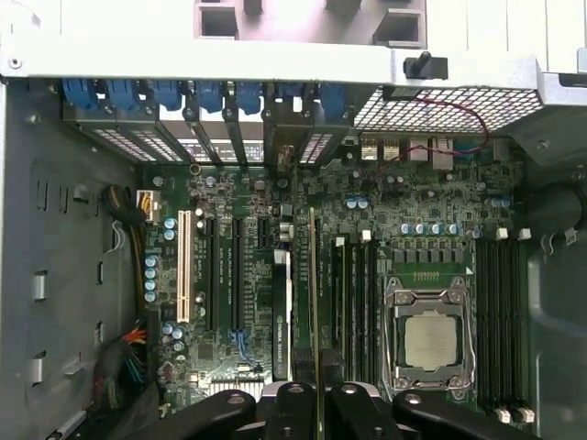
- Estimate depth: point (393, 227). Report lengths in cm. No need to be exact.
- Close to 30cm.
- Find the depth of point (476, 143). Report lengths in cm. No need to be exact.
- Somewhere near 30cm.
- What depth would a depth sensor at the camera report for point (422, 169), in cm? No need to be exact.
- 31cm.
